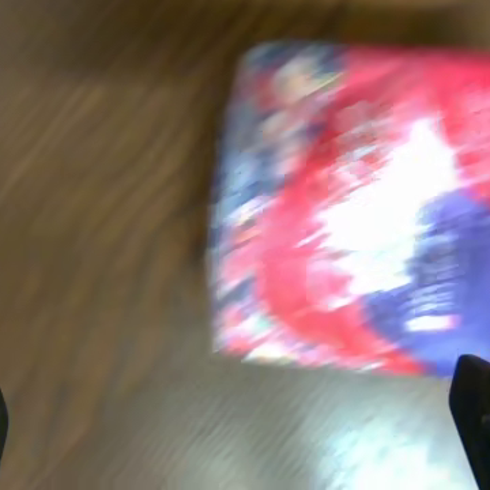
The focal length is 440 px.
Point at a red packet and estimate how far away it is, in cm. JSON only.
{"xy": [374, 204], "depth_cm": 17.0}
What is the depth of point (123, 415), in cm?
25.2
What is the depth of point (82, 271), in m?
0.244
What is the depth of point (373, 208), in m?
0.170
